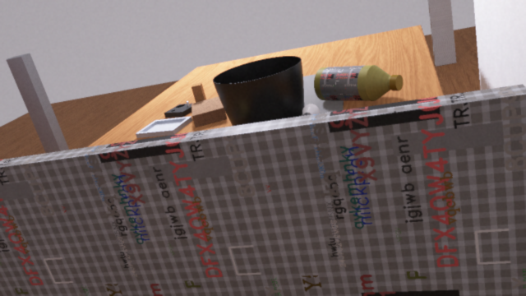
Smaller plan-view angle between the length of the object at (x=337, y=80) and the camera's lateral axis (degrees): 41
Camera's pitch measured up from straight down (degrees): 69
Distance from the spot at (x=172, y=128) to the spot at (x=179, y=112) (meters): 0.095
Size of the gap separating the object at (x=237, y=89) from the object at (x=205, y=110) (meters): 0.028
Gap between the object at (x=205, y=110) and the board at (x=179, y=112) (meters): 0.025
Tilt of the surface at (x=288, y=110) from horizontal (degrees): 80
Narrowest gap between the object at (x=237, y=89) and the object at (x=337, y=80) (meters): 0.023
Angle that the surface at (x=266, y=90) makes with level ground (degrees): 83
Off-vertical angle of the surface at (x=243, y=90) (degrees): 6
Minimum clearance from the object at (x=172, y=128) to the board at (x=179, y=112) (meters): 0.037
